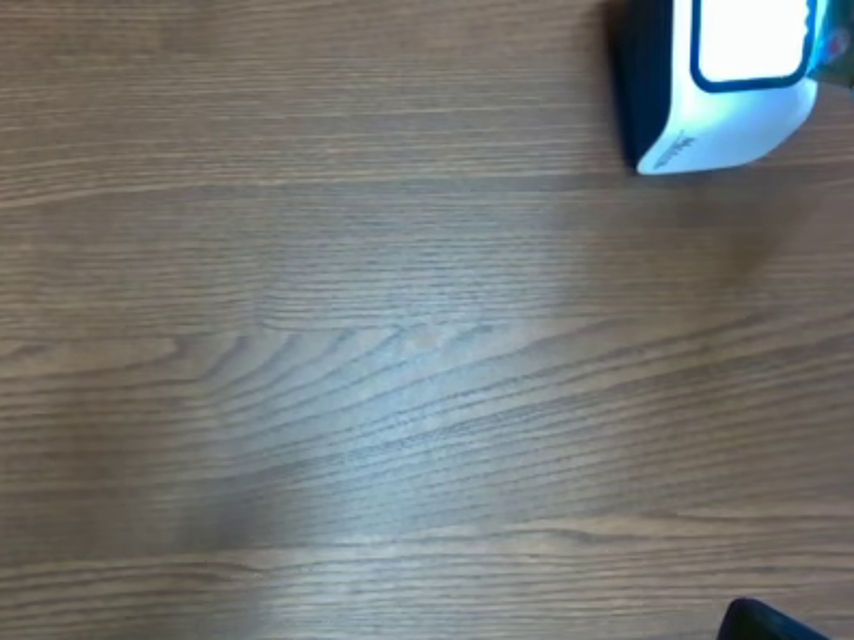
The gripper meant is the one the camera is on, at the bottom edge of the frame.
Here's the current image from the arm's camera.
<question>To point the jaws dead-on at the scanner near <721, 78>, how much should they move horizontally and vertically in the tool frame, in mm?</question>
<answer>209 mm to the right, 58 mm up.</answer>
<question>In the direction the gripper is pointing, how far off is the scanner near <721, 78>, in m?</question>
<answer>0.343 m.</answer>
